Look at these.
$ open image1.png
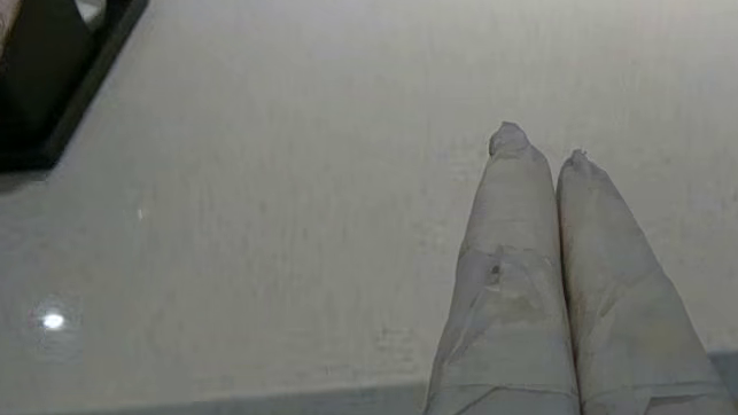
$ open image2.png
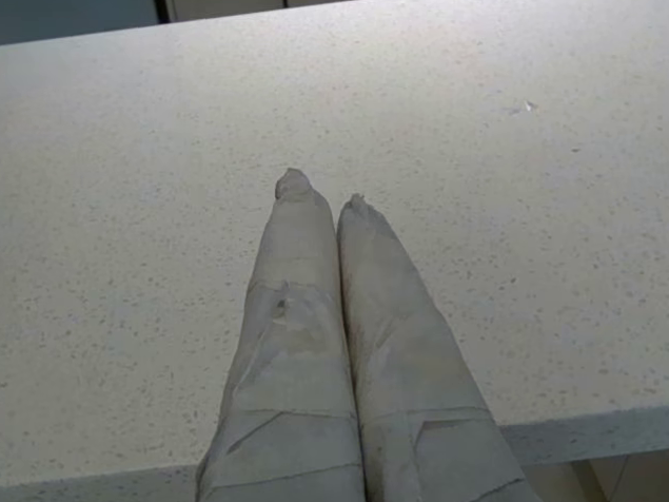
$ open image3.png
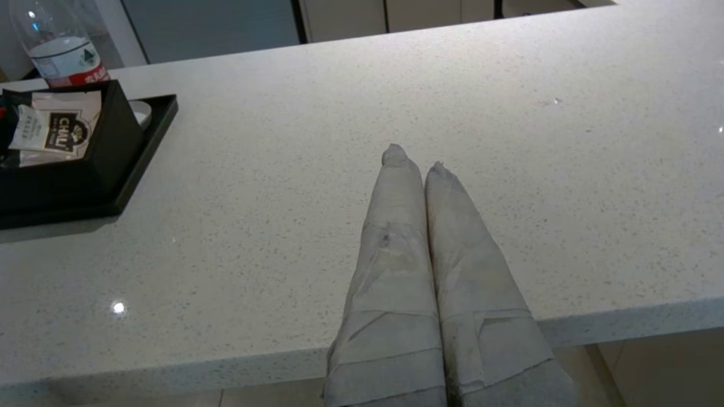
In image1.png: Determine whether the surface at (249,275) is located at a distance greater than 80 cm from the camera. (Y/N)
N
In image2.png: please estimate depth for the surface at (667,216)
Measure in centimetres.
~46.1 cm
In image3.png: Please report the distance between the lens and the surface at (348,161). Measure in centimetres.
~51.1 cm
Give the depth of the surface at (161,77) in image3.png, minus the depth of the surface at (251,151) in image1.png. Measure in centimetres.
27.9 cm
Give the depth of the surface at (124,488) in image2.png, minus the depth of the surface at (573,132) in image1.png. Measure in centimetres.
-11.7 cm
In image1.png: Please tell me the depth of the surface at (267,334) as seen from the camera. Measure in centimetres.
~37.0 cm
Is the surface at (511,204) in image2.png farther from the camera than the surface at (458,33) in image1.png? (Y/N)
N
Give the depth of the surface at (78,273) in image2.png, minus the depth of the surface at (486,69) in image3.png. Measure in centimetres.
-20.0 cm
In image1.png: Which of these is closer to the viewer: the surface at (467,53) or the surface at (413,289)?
the surface at (413,289)
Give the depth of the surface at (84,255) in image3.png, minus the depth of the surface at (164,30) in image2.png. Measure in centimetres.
-32.4 cm
